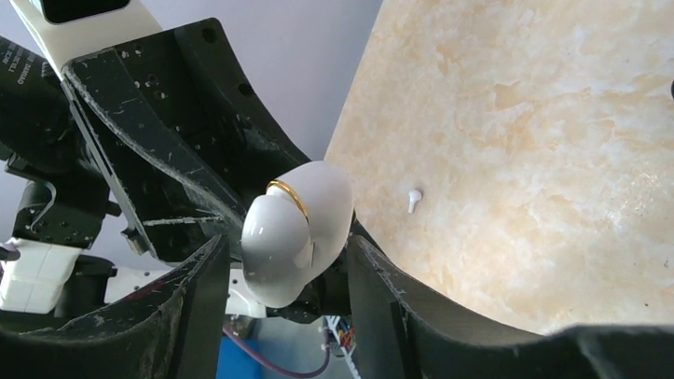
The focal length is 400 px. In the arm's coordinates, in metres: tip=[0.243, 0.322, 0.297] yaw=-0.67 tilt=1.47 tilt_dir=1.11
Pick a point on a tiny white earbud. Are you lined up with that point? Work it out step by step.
Tiny white earbud: pixel (415, 194)
Going straight down, the gripper lands at: (673, 303)
Error right in the picture ~ -0.211 m
Error up in the picture ~ 0.166 m
Picture right, in the arm's axes = (cos(yaw), sin(yaw)) = (cos(-0.67), sin(-0.67)) = (0.784, -0.621)
Picture up, in the arm's axes = (-sin(yaw), cos(yaw)) = (0.621, 0.784)
Move = error right * picture right + error up * picture up = -0.211 * (0.784, -0.621) + 0.166 * (0.621, 0.784) = (-0.062, 0.261) m
New position = tip + move = (0.243, 0.322) + (-0.062, 0.261) = (0.181, 0.583) m
Distance to move = sqrt((-0.062)**2 + 0.261**2) = 0.268 m
Lined up (within 0.02 m)? 0.268 >= 0.02, so no
